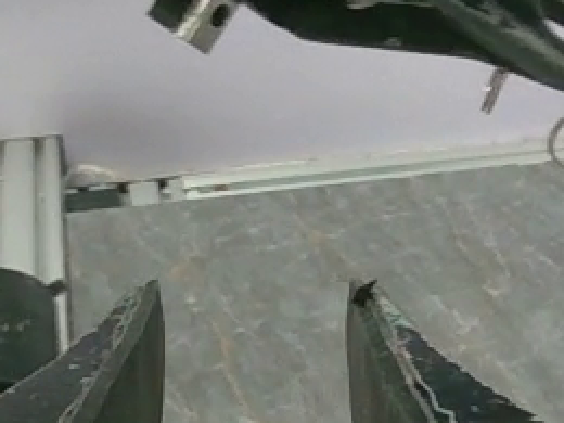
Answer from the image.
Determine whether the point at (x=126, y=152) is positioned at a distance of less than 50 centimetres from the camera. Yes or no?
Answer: No
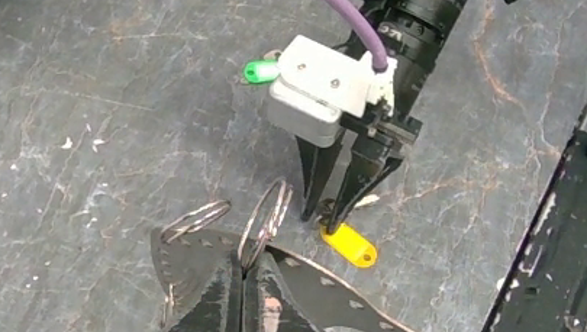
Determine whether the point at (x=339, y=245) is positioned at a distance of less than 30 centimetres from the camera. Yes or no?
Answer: No
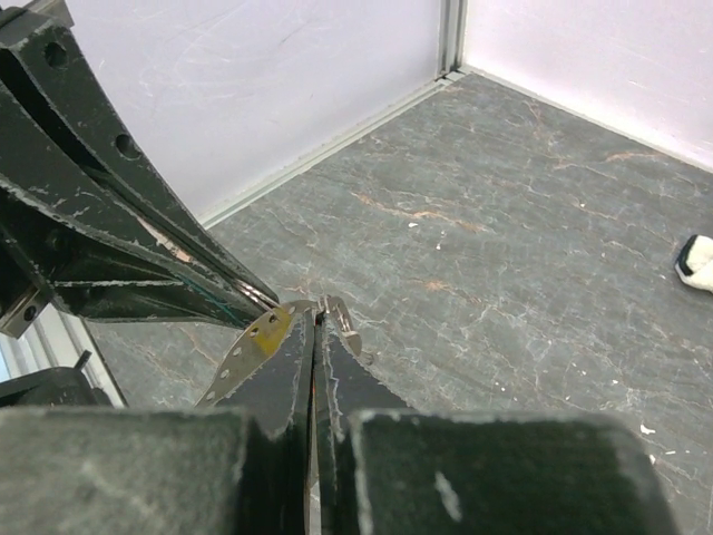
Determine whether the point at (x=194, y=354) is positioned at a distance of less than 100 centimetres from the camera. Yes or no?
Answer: Yes
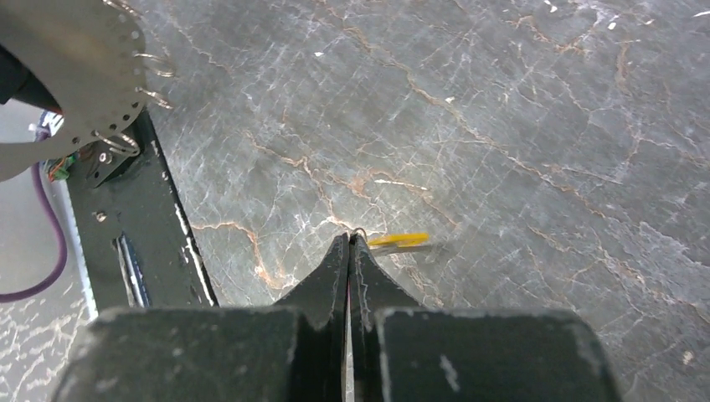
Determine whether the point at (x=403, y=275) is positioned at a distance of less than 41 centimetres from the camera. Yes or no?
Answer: Yes
